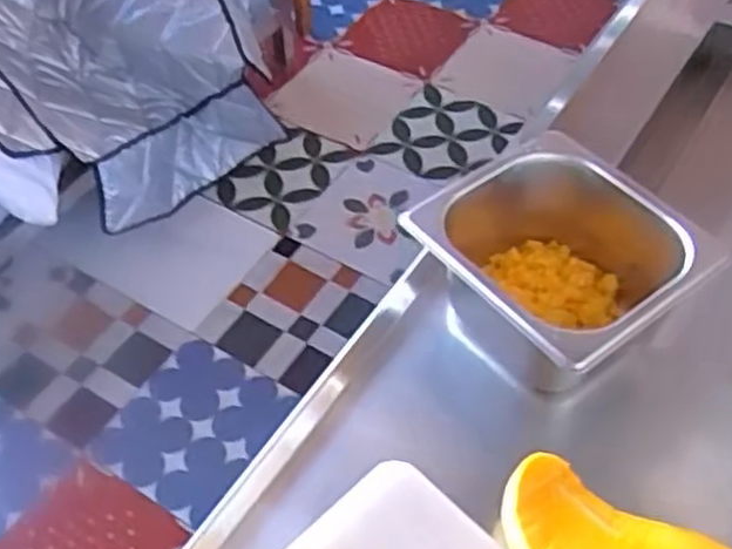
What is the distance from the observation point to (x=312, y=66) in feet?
7.582

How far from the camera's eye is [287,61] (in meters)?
2.335

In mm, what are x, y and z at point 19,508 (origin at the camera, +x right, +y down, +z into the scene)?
(-605, 409, 1457)

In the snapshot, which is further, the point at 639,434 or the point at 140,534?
the point at 140,534

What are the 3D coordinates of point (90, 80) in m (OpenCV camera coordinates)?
(-0.608, -0.429, 1.855)

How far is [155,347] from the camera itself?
1.722 metres

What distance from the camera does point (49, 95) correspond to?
1.699 meters

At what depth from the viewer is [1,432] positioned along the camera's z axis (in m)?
1.589

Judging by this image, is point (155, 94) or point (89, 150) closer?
point (89, 150)

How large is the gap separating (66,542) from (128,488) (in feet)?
0.436

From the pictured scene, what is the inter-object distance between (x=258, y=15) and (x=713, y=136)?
5.046ft

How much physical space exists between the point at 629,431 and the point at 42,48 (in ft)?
5.158

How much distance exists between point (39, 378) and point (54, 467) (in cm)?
24.1

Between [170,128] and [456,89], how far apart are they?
2.606 ft

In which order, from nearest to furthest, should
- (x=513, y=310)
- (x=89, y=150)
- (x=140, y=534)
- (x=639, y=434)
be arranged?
1. (x=513, y=310)
2. (x=639, y=434)
3. (x=140, y=534)
4. (x=89, y=150)

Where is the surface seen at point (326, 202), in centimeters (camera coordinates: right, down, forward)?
(-9.3, -17.1, 199.4)

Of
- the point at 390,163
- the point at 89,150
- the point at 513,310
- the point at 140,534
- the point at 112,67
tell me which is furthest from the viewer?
the point at 390,163

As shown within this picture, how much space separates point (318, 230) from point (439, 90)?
0.617 metres

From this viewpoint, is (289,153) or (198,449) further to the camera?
(289,153)

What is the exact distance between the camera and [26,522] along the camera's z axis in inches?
56.31

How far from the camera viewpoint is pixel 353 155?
2081 millimetres

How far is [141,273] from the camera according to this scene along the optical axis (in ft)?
6.093

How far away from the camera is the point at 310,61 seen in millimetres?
2360
